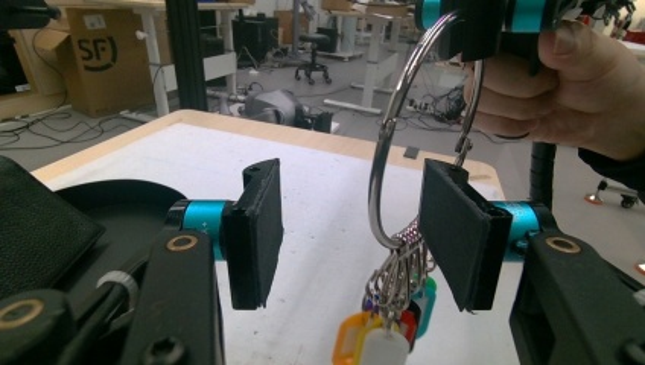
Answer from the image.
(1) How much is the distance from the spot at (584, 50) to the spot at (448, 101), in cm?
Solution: They're about 289.8 cm apart.
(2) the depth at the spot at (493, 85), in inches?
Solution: Approximately 7.4 in.
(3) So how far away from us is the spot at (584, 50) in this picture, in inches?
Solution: The spot at (584, 50) sits about 6.3 in away.
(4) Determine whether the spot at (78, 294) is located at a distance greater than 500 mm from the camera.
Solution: No
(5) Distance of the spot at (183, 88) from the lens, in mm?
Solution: I'd estimate 1258 mm.
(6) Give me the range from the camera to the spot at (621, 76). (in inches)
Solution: It's 7.4 in away.
